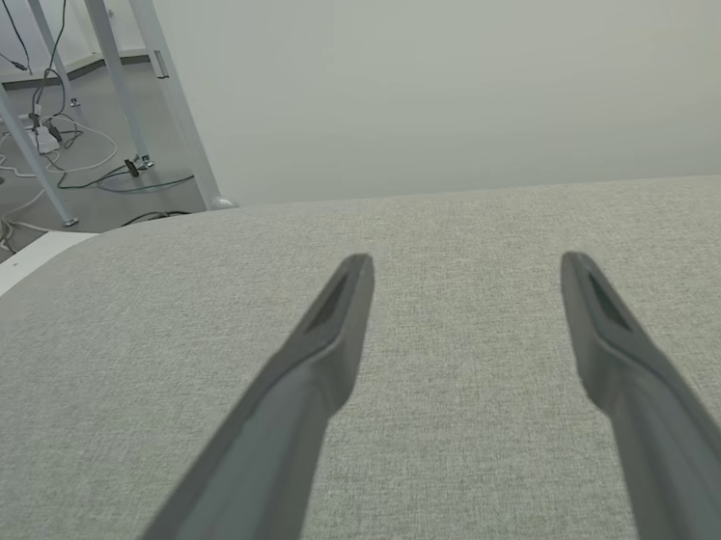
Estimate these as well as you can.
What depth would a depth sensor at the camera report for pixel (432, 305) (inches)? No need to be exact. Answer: 11 inches
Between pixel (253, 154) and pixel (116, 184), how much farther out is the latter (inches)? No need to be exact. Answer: 33 inches
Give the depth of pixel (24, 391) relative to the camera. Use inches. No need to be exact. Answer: 12 inches
